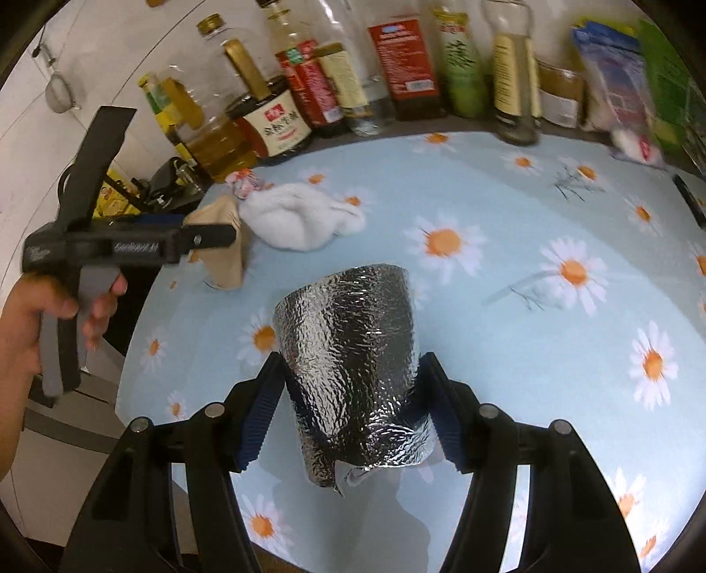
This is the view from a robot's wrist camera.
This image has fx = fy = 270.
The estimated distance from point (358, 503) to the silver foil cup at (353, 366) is 4.3 in.
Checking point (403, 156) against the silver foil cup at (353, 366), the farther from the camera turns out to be point (403, 156).
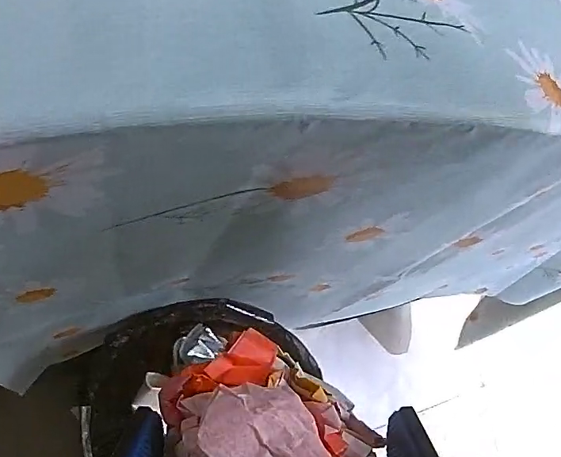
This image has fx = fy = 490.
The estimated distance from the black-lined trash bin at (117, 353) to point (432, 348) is 37.3 in.
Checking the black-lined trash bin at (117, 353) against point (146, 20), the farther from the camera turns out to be the black-lined trash bin at (117, 353).
